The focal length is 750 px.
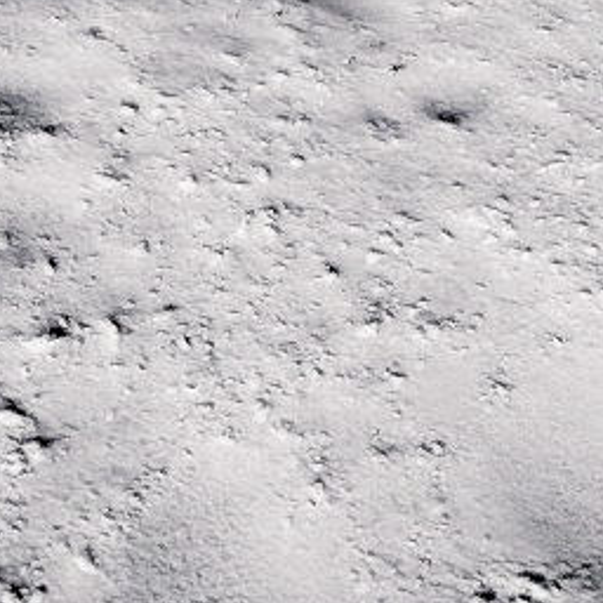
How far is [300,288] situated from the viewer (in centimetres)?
351

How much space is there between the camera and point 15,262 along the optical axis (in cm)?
369

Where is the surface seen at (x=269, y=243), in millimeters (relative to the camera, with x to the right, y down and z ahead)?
(-117, -261, 3691)

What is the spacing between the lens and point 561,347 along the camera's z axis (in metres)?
3.19

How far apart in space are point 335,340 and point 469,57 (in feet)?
7.42

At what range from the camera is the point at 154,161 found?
4.09m

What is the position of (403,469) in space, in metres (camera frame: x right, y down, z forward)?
(0.41, 0.66, 2.89)

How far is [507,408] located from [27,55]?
131 inches

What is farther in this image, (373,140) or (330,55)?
(330,55)

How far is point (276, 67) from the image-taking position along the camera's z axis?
15.0 ft

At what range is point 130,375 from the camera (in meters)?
3.26

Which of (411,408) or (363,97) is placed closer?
(411,408)

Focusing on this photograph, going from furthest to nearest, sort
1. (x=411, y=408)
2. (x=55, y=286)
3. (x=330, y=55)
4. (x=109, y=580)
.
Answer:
(x=330, y=55)
(x=55, y=286)
(x=411, y=408)
(x=109, y=580)

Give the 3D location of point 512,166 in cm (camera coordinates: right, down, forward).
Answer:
(114, -73, 396)

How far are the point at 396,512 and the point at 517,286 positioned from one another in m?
1.27

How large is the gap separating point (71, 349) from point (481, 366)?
5.53 feet

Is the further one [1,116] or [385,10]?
[385,10]

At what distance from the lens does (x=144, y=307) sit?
11.4ft

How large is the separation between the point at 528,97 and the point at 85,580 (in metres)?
3.36

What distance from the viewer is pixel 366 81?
14.6 feet

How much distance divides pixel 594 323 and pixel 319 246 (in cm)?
135

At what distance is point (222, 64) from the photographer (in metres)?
4.59

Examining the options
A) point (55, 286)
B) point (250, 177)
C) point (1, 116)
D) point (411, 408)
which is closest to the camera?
point (411, 408)
